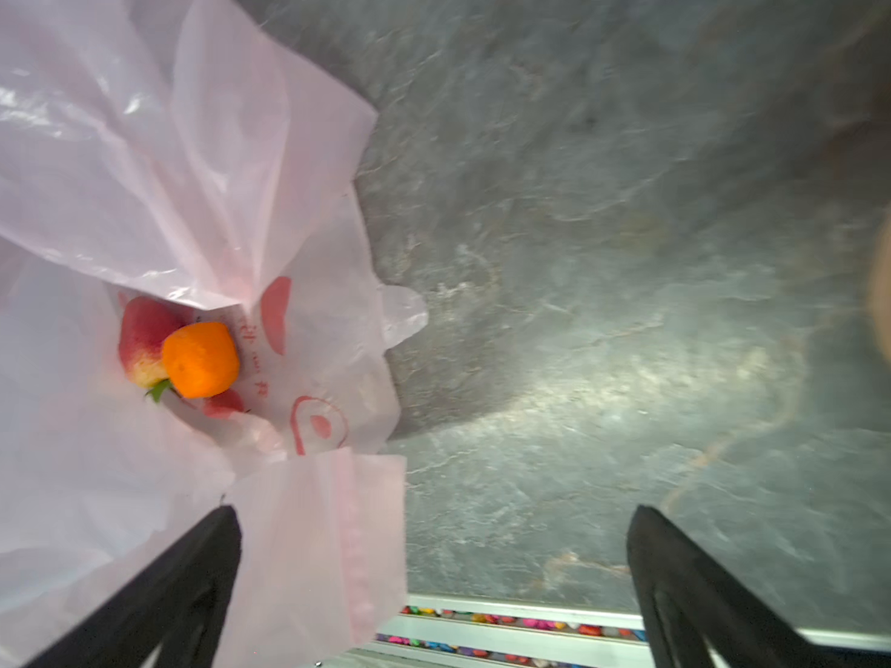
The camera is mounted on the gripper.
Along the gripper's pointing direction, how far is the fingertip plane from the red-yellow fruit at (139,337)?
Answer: Looks like 22.8 cm.
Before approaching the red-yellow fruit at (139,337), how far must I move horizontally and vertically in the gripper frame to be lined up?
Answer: Shift 23.9 cm to the left and 9.2 cm down.
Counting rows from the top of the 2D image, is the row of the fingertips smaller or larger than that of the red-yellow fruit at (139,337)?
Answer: The row number is larger for the fingertips.
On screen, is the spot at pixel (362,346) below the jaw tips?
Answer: No.
